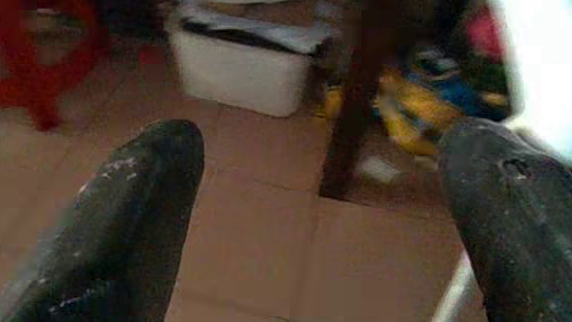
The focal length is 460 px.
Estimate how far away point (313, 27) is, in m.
0.899
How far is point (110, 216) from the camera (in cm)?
6.4
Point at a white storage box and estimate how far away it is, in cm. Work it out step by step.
Location: (258, 79)
Edge pixels: (174, 53), (303, 91)
Size in the image = √((303 − 174)² + (91 − 53)²) = 134 px
True size ≈ 28.3 cm
Distance from the camera = focal length × true size / size in the image = 460 × 28.3 / 134 = 97.1 cm
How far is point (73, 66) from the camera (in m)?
0.955
